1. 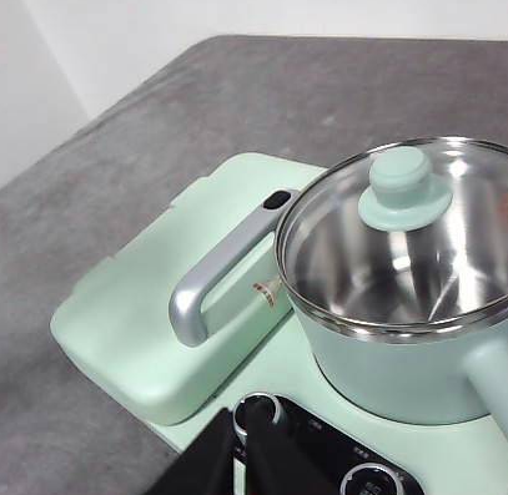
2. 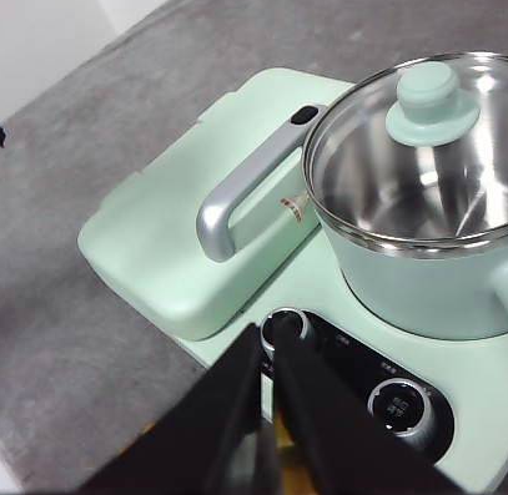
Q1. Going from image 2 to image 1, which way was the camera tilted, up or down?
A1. Up.

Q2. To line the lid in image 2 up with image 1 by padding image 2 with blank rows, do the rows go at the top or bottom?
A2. Top.

